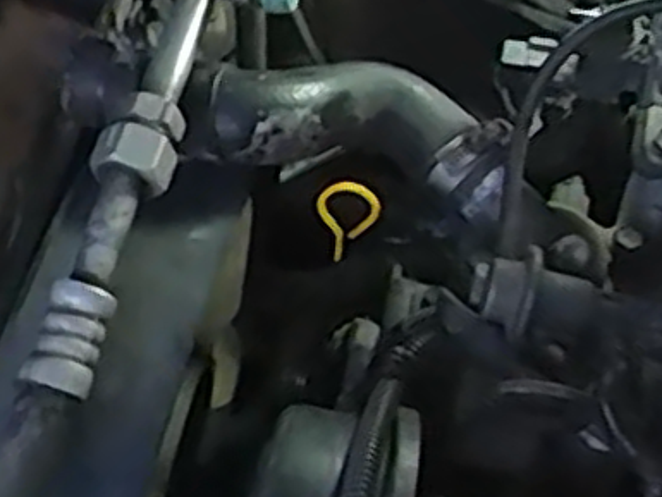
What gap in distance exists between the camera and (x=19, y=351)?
402 mm

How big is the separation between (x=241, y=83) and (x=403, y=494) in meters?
0.18

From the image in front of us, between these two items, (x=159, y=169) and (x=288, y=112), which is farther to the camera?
(x=288, y=112)

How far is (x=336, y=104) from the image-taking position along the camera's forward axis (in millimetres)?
462

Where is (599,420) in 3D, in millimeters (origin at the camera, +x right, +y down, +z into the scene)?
(93, 60, 385)

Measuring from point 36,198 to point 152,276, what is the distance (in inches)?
2.24

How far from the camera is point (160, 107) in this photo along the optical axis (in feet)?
1.30

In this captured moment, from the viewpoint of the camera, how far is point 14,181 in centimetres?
41.0

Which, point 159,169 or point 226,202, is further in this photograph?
point 226,202

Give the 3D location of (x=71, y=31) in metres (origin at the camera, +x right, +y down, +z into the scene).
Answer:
(-0.109, -0.091, 0.444)

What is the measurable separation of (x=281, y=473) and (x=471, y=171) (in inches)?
7.91

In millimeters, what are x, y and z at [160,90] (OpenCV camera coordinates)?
(-65, -60, 407)

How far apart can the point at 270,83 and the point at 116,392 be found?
0.14m

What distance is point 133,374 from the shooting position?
0.40m

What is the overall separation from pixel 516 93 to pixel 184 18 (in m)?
0.15

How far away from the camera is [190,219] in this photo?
44.1 centimetres

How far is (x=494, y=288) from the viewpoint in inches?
15.76

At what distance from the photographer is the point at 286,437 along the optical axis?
0.36 metres

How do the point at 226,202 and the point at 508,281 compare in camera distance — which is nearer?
the point at 508,281

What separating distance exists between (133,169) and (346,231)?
141 mm

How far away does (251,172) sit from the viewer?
447mm
